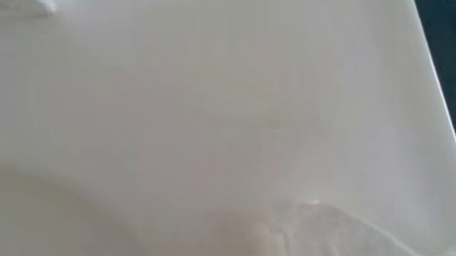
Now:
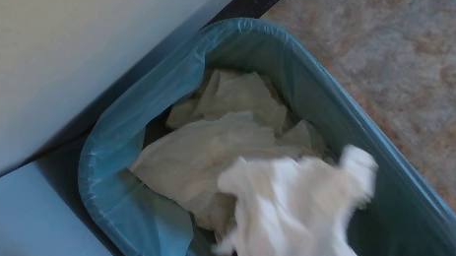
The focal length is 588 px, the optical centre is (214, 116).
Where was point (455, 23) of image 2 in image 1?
out of view
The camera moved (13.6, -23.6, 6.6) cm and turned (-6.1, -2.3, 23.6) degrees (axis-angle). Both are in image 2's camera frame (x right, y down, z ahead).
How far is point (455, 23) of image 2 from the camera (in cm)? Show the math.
Match in image 1: out of view, so can't triangulate
Depth ≈ 98.4 cm
